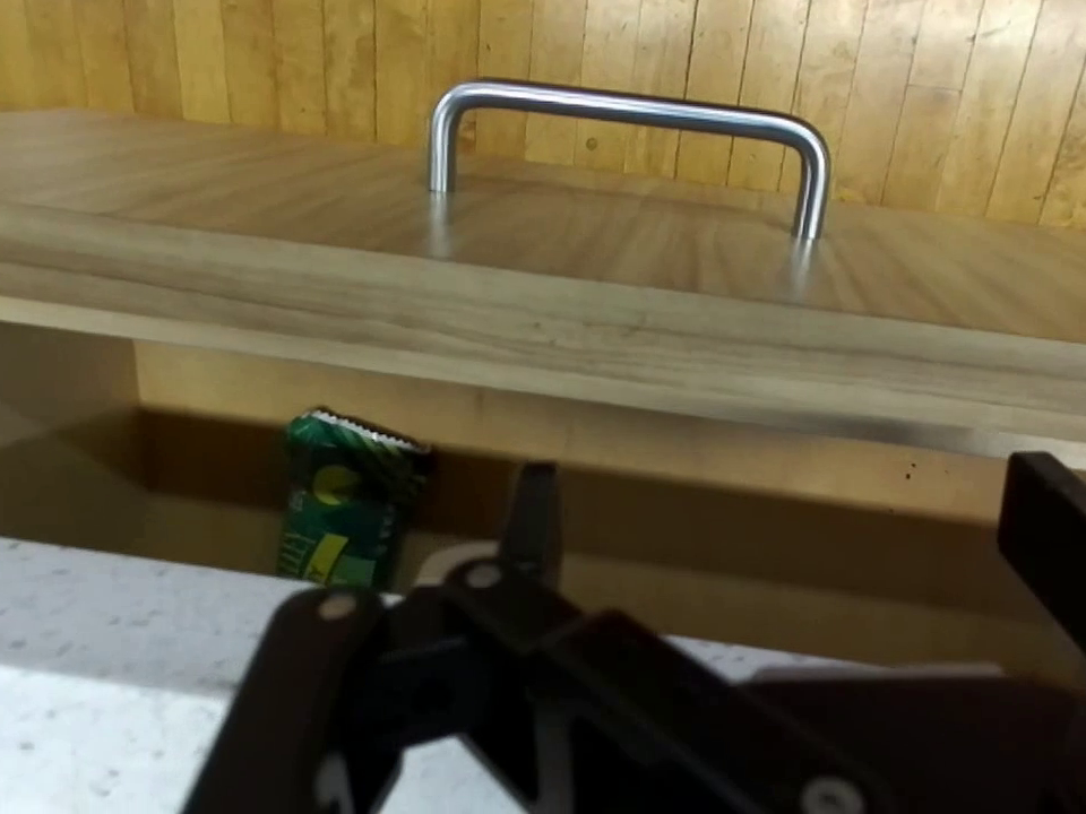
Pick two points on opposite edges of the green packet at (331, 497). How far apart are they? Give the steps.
Actual span ≈ 4.1 cm
Opposite edges: (289, 489), (409, 514)
Span in the image = sqrt((409 - 289)^2 + (514 - 489)^2) = 123 px
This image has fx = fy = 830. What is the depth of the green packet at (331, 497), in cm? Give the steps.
Depth = focal length * actual span / span in the image = 830 * 4.1 / 123 = 27.7 cm
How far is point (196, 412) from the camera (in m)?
0.29
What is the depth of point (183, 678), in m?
0.14
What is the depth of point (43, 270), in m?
0.16
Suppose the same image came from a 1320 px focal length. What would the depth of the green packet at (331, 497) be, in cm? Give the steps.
Depth = focal length * actual span / span in the image = 1320 * 4.1 / 123 = 44.0 cm
